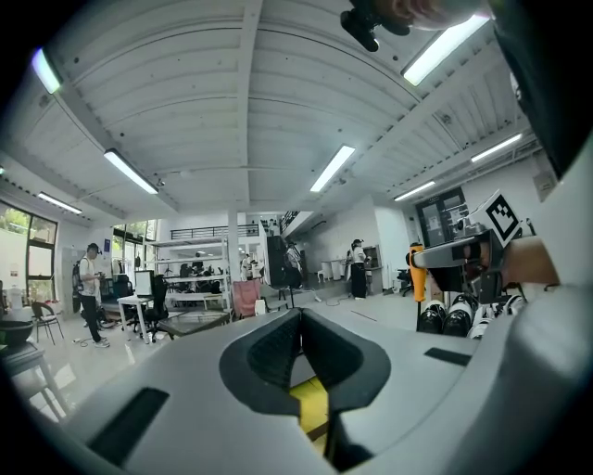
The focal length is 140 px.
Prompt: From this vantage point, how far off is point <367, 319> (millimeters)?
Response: Approximately 2210 millimeters.

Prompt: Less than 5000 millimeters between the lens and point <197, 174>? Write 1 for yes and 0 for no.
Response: 1

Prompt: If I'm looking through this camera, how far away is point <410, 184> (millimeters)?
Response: Approximately 3212 millimeters.

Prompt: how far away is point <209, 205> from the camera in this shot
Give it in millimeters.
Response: Approximately 3291 millimeters.

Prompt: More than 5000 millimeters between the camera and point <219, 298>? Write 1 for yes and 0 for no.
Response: 0

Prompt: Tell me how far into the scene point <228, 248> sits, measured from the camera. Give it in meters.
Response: Approximately 3.250 meters.

